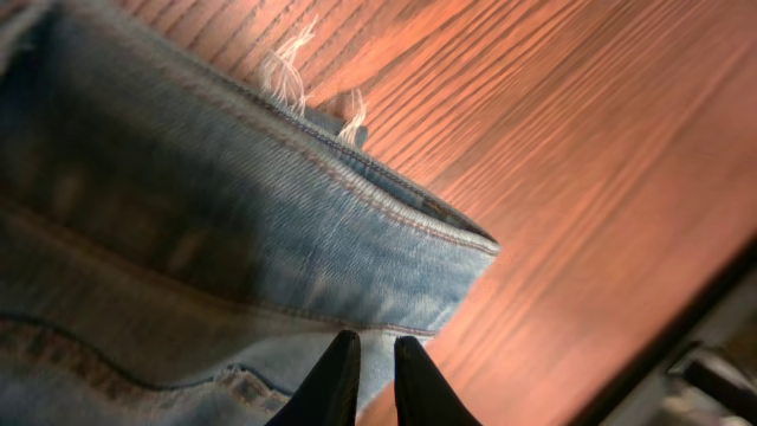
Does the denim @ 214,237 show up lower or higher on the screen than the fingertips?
Higher

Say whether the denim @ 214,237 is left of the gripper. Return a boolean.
True

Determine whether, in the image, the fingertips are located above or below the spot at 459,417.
Above

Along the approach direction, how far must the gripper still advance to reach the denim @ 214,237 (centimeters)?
Approximately 7.2 cm

